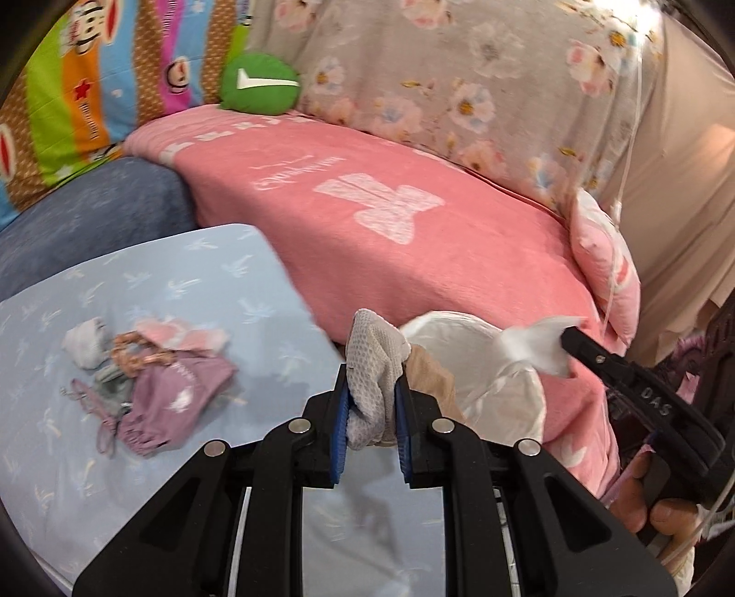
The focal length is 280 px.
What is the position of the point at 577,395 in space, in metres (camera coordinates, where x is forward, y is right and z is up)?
(0.387, 0.363, -0.170)

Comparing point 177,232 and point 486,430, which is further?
point 177,232

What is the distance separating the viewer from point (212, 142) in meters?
0.582

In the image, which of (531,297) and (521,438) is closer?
(521,438)

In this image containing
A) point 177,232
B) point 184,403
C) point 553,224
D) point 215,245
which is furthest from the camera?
point 553,224

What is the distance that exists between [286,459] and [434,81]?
1039 mm

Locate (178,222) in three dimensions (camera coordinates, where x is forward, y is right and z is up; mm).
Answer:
(611, -528, 211)

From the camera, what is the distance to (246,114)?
32.47 inches

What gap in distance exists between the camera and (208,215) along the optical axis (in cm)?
57.4

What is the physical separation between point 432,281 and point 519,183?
0.692 m

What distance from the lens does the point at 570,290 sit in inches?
20.60

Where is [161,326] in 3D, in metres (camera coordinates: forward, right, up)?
(0.239, -0.227, -0.029)

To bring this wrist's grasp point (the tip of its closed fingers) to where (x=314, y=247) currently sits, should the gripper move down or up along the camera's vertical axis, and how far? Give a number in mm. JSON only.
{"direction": "up", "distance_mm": 124}

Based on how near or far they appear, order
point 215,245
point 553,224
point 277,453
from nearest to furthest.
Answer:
point 277,453
point 215,245
point 553,224

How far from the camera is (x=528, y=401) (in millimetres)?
348

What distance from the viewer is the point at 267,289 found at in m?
0.367

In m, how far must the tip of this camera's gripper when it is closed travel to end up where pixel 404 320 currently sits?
0.340

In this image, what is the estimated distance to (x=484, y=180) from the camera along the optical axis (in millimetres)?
900

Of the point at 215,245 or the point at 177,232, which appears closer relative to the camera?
the point at 215,245

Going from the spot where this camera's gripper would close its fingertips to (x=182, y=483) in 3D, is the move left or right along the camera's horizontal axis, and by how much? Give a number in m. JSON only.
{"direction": "left", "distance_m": 0.048}

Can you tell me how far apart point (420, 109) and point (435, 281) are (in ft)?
2.468

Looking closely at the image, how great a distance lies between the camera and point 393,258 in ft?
1.416

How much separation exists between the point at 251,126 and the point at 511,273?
87.5 cm

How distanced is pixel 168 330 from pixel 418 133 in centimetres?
98.0

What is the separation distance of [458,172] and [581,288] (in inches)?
20.77

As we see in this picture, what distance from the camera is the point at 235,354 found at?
11.25 inches

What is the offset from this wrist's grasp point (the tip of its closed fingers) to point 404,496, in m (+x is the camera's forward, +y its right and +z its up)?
(0.094, 0.029, -0.155)
